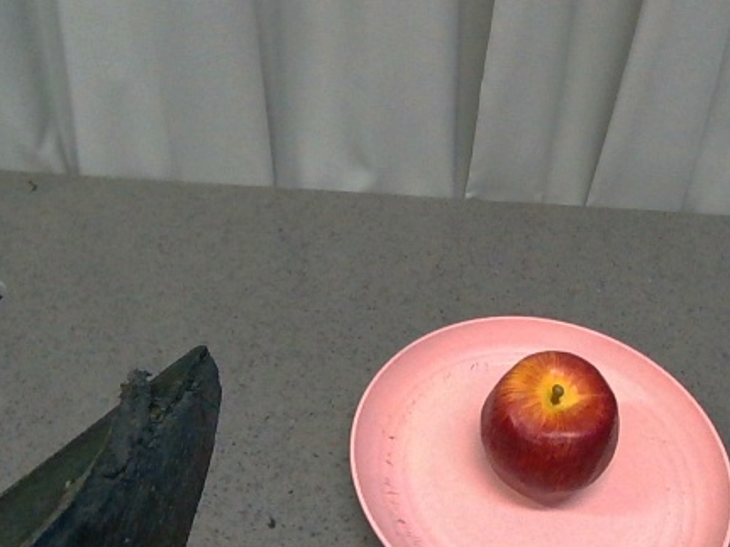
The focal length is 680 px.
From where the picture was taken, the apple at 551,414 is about 370 mm away.
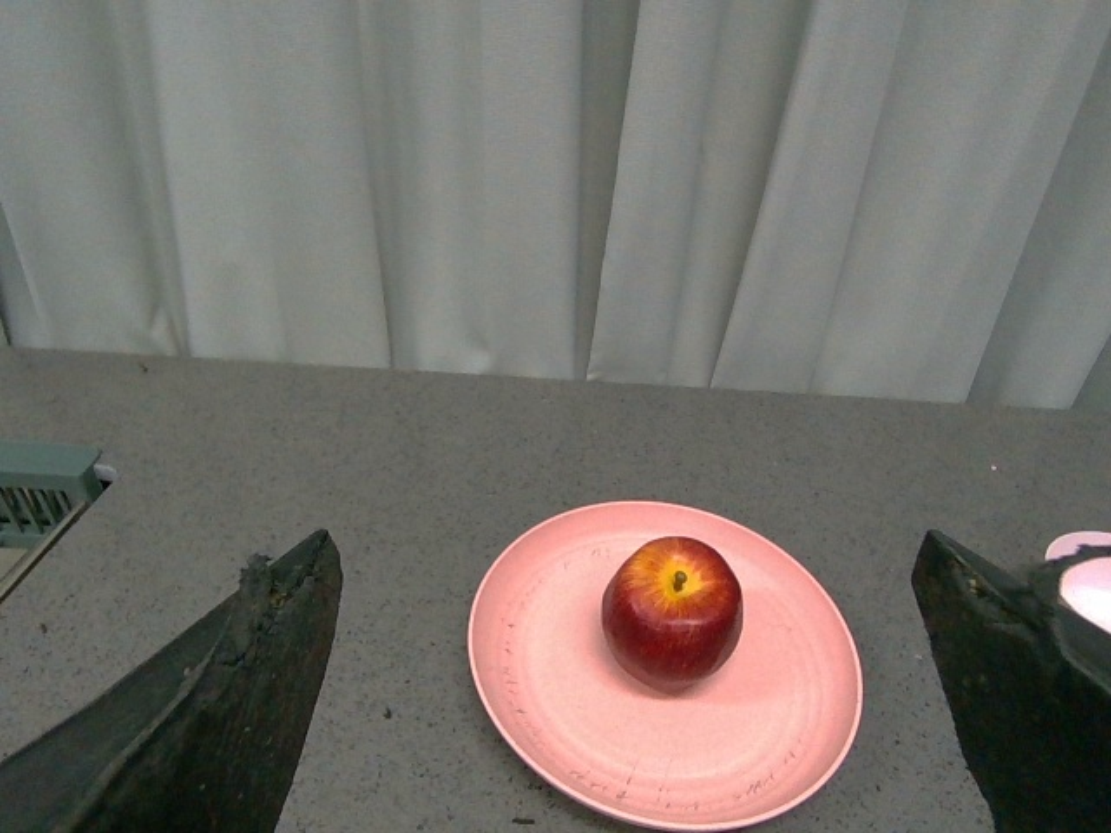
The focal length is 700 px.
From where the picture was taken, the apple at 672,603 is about 371 mm away.
